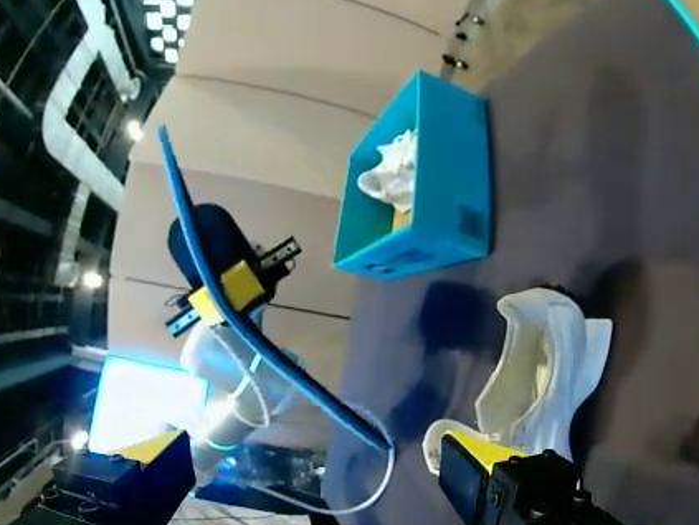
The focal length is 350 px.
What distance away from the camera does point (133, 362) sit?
1.64m

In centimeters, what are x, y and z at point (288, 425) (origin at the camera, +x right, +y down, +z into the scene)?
(-38.3, 103.8, 203.1)

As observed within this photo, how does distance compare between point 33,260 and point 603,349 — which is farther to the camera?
point 33,260

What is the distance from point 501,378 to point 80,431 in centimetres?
713.9

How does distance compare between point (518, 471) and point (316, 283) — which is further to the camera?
point (316, 283)

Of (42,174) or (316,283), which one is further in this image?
(42,174)

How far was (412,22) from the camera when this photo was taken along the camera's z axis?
2.06m

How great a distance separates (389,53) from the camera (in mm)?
2151

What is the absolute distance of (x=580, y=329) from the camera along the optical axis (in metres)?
0.27

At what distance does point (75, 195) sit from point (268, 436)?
210.91 inches

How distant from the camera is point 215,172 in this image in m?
1.76

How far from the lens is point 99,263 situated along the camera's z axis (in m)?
5.30

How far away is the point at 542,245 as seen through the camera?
398mm

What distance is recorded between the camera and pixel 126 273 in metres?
1.72

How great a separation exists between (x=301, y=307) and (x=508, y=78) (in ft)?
5.67

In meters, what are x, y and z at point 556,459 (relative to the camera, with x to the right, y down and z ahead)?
(0.052, 0.045, 0.063)

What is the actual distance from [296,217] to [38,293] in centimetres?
503.8

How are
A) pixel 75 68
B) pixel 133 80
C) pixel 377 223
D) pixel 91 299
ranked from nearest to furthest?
pixel 377 223
pixel 75 68
pixel 133 80
pixel 91 299

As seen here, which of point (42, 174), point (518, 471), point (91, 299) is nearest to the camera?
point (518, 471)

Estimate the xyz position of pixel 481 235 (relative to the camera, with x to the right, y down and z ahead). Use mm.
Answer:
(198, -45, 497)

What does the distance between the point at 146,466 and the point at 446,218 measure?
0.47 metres

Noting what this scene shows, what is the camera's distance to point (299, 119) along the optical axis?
2.10 meters

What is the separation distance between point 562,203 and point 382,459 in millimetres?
584
